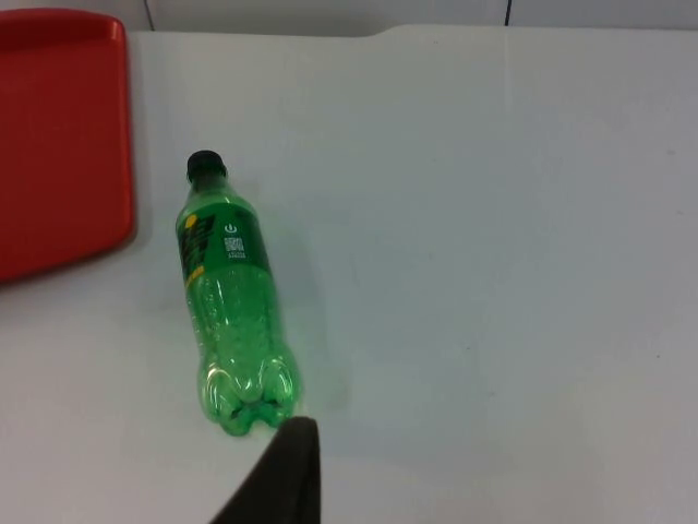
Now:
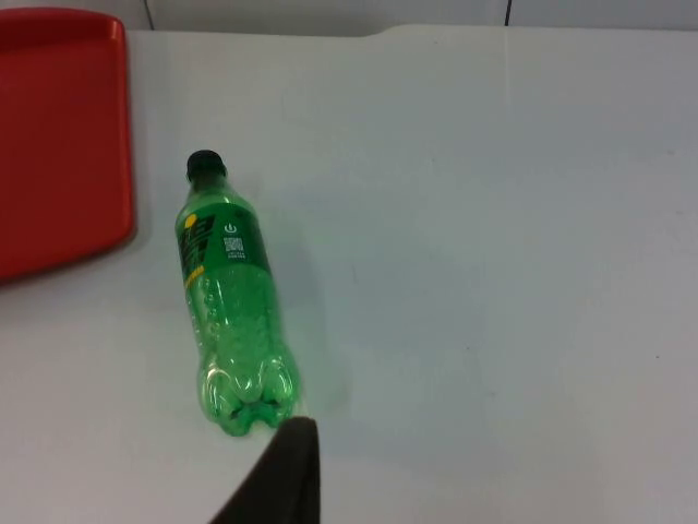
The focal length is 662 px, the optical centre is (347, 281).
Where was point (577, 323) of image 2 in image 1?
[577, 323]
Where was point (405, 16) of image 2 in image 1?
[405, 17]
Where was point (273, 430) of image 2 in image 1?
[273, 430]
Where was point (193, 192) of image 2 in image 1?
[194, 192]
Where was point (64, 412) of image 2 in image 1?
[65, 412]
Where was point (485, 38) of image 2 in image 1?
[485, 38]
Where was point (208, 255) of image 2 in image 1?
[209, 256]
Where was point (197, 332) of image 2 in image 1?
[198, 332]
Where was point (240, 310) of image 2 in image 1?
[241, 310]
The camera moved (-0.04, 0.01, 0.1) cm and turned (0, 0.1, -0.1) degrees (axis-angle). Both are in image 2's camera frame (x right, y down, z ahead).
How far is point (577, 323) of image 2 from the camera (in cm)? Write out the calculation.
Same point in image 1: (577, 323)
Lens distortion: small
Without the rotation = (577, 323) rotated by (0, -0.1, 0.1) degrees = (576, 323)
Shift in x = 576 - 577 = -1 px, too small to triangulate
Depth ≈ 47.6 cm
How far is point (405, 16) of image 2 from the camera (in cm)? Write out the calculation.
Same point in image 1: (405, 17)
Lens distortion: small
Without the rotation = (405, 17) rotated by (0, -0.1, 0.1) degrees = (404, 17)
Shift in x = 404 - 405 = -1 px, too small to triangulate
Depth ≈ 72.5 cm
